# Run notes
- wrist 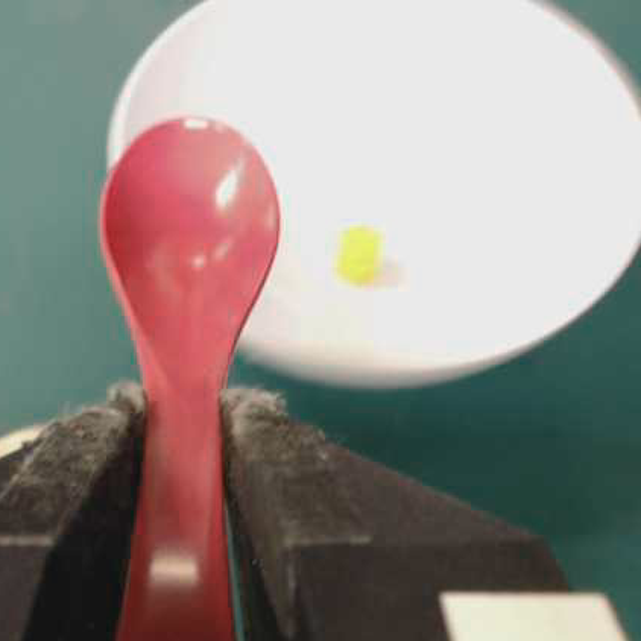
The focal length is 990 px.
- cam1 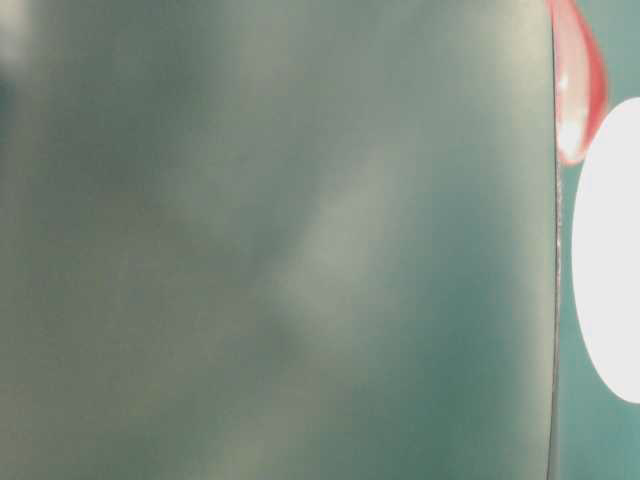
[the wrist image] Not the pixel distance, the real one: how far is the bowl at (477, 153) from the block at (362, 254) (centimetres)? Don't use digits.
six centimetres

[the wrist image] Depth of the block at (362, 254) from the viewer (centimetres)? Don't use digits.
thirty-two centimetres

